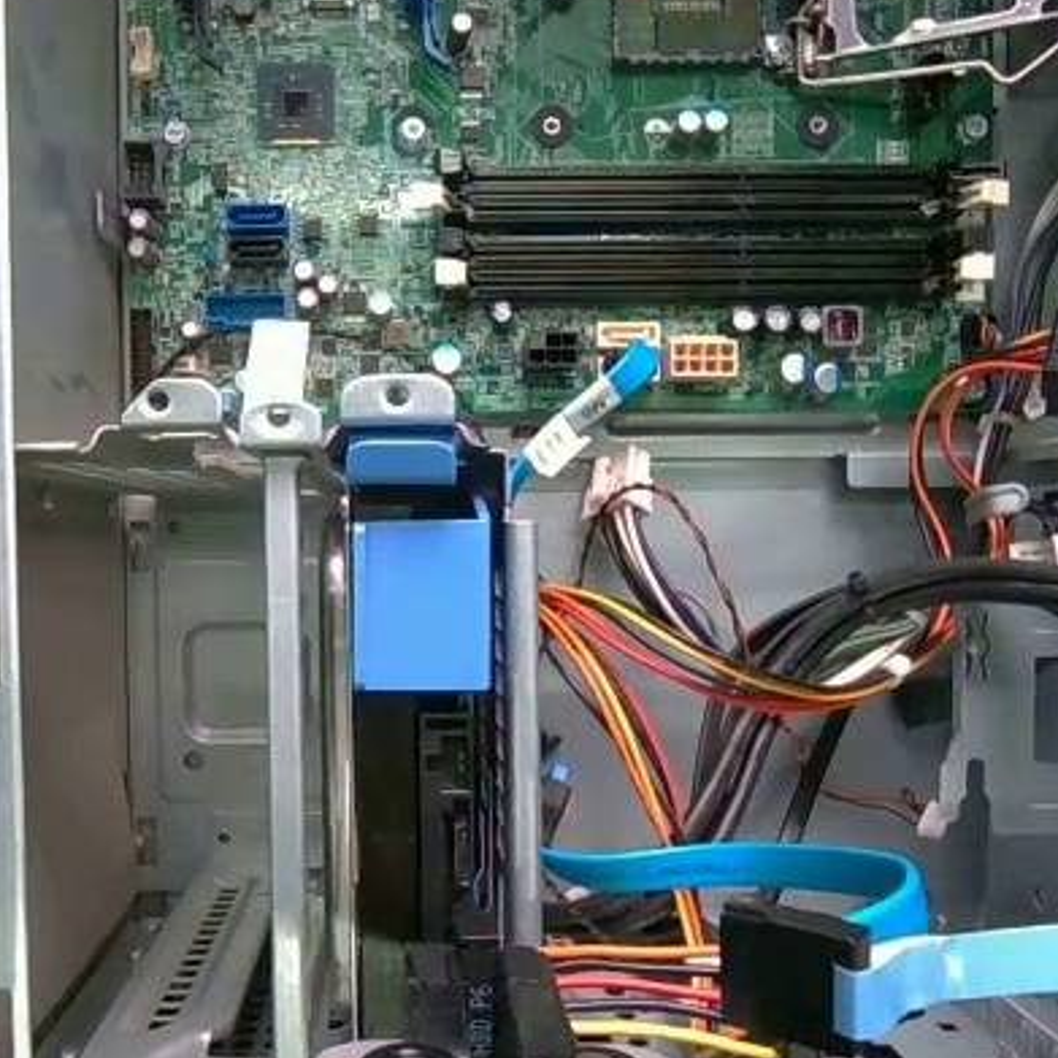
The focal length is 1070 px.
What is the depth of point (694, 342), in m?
0.292
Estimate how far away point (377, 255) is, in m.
0.301
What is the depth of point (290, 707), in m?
0.167
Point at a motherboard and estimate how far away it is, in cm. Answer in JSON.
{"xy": [501, 147], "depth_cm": 30.1}
